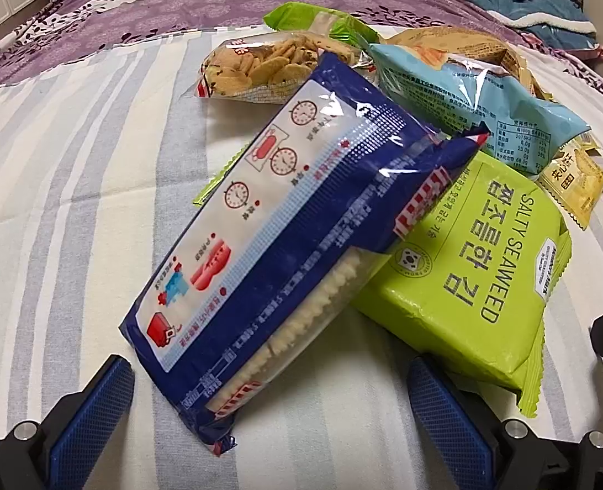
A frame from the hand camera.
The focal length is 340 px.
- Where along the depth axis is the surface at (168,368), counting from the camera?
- 0.087 m
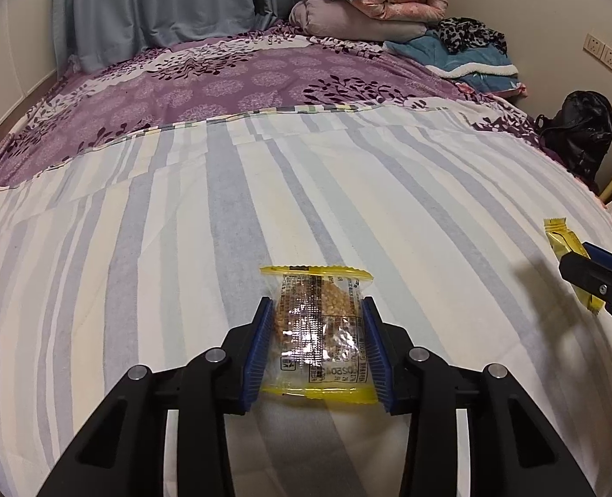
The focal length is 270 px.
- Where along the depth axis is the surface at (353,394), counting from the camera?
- 0.094 m
